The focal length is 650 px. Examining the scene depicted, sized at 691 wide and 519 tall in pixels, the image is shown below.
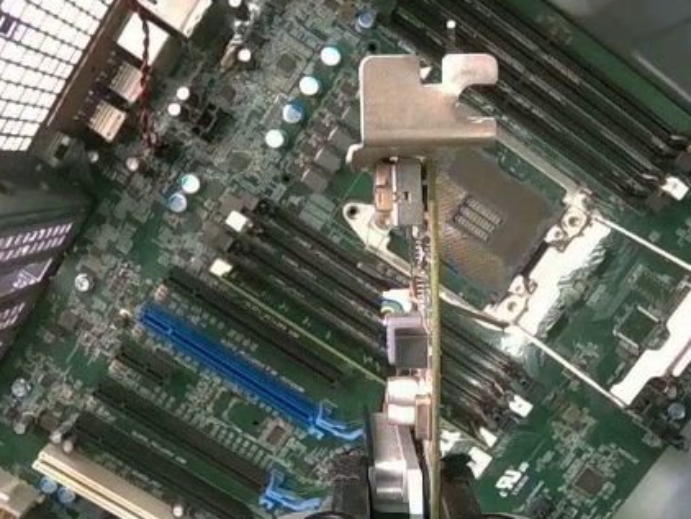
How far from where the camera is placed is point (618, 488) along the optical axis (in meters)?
0.307

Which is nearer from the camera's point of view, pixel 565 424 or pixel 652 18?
pixel 652 18

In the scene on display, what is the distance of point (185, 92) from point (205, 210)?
5.0 cm

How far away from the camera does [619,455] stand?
0.305 meters

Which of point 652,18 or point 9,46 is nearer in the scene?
point 9,46

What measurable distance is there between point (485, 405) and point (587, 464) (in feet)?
0.209

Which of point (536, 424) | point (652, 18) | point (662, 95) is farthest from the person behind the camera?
point (536, 424)

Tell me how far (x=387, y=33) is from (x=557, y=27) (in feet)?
0.240

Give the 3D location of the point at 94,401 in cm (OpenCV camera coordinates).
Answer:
(-11.6, 6.6, 29.7)

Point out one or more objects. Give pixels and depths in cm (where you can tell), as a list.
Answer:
- motherboard [251,234]: 27.4 cm
- open CPU socket [495,220]: 28.6 cm
- gpu [428,313]

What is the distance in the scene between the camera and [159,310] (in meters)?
0.291

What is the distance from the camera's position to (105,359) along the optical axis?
0.967 feet

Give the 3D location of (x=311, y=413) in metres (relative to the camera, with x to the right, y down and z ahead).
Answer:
(-0.015, 0.070, 0.290)

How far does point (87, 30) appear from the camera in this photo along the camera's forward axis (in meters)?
0.234

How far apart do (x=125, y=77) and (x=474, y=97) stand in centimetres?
14.5

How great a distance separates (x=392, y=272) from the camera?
11.37 inches

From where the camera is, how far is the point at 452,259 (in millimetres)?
288

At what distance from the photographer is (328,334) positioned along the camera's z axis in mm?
291
